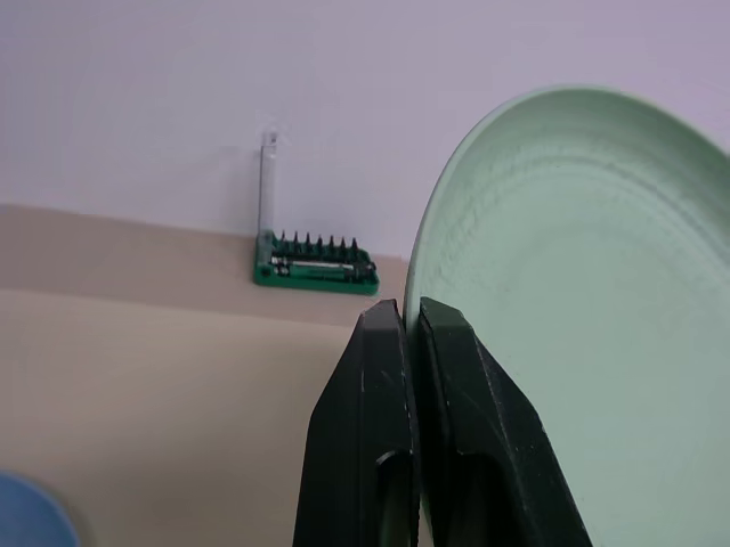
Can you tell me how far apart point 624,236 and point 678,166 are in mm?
38

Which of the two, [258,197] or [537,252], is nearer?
[537,252]

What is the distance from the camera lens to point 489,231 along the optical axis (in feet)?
0.45

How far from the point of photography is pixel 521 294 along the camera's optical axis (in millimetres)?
137

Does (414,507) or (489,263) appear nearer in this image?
(414,507)

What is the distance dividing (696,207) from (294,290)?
0.41 meters

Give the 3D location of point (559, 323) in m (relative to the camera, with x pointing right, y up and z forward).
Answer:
(0.060, -0.015, 0.139)

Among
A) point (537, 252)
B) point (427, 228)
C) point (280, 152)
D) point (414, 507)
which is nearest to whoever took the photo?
point (414, 507)

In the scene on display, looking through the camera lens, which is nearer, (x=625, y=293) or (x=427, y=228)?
(x=427, y=228)

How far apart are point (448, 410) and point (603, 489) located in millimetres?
93

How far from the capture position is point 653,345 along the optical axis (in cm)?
15.4

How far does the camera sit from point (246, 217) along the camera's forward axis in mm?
606

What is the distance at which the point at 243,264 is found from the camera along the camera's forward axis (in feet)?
1.81

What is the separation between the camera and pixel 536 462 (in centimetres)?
6.0

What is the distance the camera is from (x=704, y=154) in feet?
0.56

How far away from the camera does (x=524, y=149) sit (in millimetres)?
145

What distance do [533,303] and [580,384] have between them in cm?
2.8

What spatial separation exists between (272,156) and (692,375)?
506 mm

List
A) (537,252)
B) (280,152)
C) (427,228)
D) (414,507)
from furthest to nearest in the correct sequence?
1. (280,152)
2. (537,252)
3. (427,228)
4. (414,507)

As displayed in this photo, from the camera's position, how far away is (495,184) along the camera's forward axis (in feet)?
0.46

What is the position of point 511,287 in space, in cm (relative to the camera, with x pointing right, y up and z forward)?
(4.4, -0.4, 13.6)

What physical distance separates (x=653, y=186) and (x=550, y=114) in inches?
2.29

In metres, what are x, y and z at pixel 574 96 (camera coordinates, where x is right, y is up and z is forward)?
(0.070, 0.060, 0.149)
